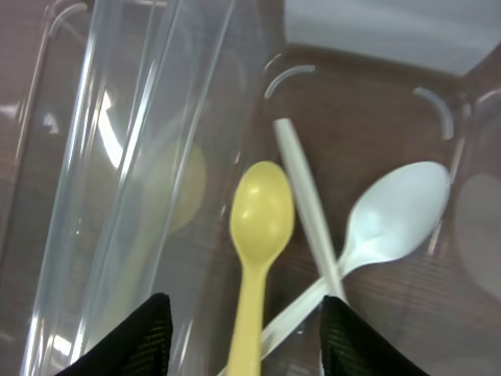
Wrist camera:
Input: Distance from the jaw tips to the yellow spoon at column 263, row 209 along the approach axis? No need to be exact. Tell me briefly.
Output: 3 in from the fingertips.
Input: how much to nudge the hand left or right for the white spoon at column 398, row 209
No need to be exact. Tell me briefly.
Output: Close to 3 in to the right.
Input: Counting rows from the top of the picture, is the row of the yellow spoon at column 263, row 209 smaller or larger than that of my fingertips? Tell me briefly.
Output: The row number is smaller for the yellow spoon at column 263, row 209.
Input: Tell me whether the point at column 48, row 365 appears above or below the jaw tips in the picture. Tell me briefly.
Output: The point at column 48, row 365 appears below the jaw tips in the picture.
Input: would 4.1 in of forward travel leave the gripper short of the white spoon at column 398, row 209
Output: no
